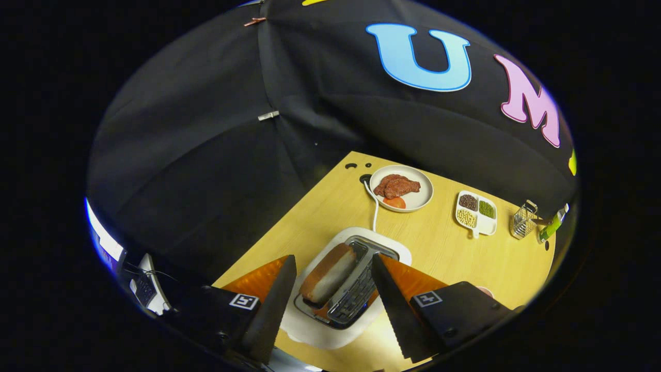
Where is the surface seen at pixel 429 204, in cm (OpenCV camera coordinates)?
(27.9, 4.1, 44.6)

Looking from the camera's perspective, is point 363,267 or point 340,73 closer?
point 363,267

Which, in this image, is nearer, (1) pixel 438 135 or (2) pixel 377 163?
(1) pixel 438 135

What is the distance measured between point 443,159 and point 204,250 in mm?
1077

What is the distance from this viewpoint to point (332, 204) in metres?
0.501

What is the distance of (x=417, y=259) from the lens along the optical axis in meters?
0.334

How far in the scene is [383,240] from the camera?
0.712 ft

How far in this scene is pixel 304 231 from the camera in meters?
0.439

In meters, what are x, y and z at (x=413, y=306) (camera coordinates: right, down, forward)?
(0.041, 0.068, 0.061)

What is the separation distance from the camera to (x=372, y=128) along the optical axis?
0.594 m

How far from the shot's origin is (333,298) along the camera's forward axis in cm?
15.9

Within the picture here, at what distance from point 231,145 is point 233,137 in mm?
36

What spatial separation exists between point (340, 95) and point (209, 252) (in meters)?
0.946

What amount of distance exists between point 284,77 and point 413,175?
2.189ft

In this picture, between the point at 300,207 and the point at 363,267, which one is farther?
the point at 300,207

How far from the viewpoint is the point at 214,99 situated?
1.317 ft

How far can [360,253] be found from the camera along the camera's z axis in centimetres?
20.8
